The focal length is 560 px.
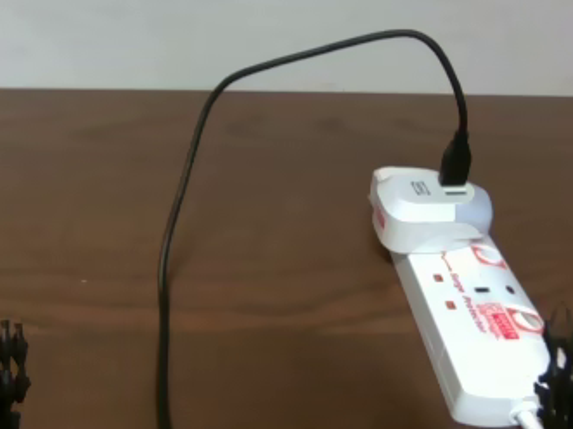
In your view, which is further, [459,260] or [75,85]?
[75,85]

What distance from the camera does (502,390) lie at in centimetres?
27.0

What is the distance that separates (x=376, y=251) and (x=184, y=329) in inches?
5.48

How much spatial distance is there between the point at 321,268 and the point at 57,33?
0.39m

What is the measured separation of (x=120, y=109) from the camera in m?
0.55

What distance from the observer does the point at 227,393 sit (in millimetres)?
286

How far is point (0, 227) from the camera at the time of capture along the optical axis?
39.1cm

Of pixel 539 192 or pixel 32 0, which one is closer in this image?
pixel 539 192

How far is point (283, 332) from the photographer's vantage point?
0.32m

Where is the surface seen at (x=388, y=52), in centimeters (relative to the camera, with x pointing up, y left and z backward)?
(17.4, -10.9, -59.9)

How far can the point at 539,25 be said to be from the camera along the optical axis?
594mm

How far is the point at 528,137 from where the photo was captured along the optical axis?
0.53 m

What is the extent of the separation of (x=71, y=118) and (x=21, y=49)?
11.0 centimetres

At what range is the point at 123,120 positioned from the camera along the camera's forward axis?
0.54 m

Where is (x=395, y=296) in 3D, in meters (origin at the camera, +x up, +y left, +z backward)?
(-0.050, -0.066, -0.348)

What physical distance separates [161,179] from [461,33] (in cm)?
36.0

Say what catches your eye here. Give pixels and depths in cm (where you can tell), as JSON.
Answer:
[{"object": "strip", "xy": [471, 312], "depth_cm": 30.7}, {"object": "cable", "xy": [170, 230]}]

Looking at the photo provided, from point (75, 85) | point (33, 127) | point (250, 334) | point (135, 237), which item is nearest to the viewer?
point (250, 334)
